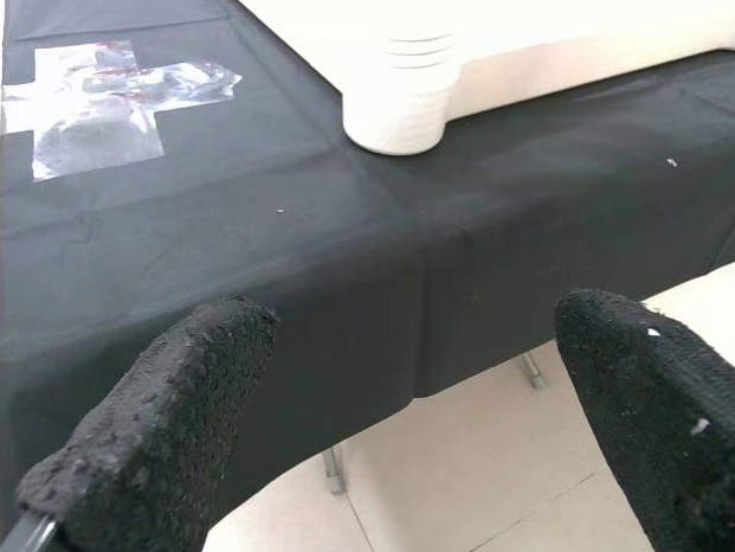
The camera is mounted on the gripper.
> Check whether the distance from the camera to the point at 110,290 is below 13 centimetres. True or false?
false
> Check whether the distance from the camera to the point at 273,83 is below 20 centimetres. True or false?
false
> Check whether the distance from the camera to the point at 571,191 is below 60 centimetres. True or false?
true
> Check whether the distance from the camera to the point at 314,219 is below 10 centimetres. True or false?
false
